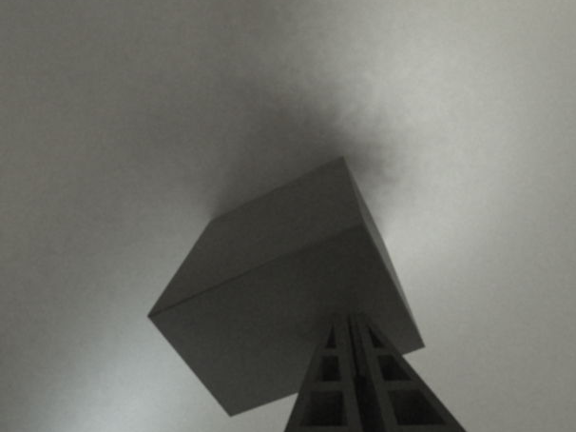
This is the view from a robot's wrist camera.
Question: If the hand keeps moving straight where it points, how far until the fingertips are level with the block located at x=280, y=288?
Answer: 0.5 centimeters

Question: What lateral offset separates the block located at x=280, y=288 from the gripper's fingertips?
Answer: left by 1.7 centimeters

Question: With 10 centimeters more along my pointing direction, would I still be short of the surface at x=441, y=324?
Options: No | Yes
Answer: No

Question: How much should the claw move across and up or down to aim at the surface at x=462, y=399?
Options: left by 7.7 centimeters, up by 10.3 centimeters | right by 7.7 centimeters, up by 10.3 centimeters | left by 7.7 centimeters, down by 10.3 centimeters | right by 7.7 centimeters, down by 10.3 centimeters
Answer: right by 7.7 centimeters, down by 10.3 centimeters

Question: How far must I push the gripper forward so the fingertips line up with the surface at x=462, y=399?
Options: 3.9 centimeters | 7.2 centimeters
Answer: 7.2 centimeters

